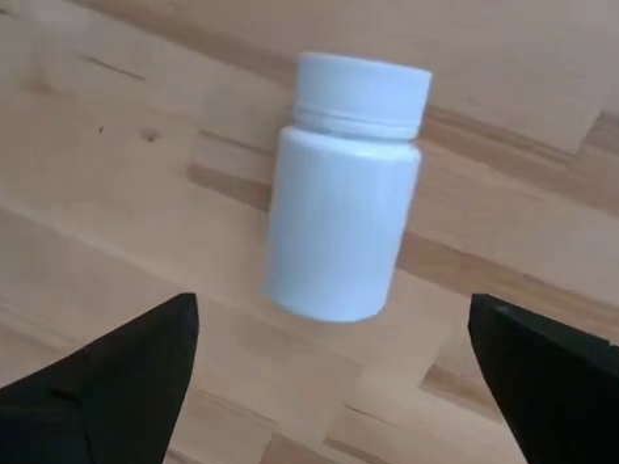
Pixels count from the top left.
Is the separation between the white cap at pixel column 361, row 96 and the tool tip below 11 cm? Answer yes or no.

yes

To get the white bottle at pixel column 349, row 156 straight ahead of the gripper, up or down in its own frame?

up

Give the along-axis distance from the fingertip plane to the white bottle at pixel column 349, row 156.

~0.3 in

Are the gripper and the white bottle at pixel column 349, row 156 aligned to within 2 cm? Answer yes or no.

no

